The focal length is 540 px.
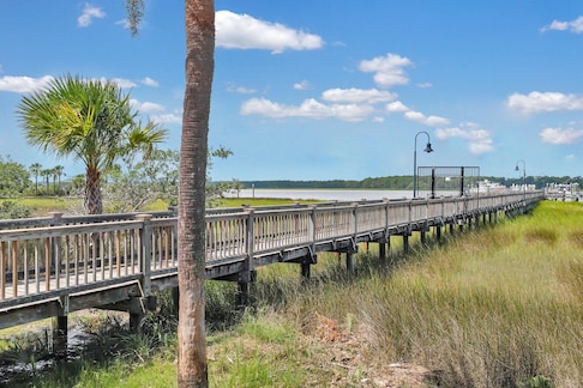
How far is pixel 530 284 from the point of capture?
12.7 m

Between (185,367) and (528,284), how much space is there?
996 cm

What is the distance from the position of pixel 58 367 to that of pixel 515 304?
310 inches

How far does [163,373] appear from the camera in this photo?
7329 mm

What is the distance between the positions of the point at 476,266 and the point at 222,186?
9759mm

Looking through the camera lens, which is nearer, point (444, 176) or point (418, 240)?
point (418, 240)

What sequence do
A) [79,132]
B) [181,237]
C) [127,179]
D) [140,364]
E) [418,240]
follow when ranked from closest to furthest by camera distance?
[181,237] → [140,364] → [79,132] → [127,179] → [418,240]

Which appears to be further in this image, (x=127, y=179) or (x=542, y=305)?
(x=127, y=179)

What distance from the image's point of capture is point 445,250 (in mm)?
19261

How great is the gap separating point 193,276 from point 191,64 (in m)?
1.97

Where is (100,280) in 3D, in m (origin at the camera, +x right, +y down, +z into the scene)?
(-2.77, 1.26, 7.93)

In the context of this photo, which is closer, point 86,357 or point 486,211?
point 86,357

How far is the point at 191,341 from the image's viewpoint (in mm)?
5126

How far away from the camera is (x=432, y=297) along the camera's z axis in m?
10.9

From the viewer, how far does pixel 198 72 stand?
5.01 m

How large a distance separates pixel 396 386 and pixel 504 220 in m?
29.6

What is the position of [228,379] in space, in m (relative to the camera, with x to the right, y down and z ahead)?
(-0.82, 2.43, 7.19)

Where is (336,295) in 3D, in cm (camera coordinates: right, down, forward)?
(94, 211, 1138)

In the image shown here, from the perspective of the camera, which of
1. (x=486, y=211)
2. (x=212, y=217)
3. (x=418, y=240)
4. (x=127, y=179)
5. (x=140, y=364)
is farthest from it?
(x=486, y=211)

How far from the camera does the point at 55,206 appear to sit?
2246 centimetres

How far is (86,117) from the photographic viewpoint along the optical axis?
1227cm

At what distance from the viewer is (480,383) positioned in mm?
7332

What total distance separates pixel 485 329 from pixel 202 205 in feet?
18.1
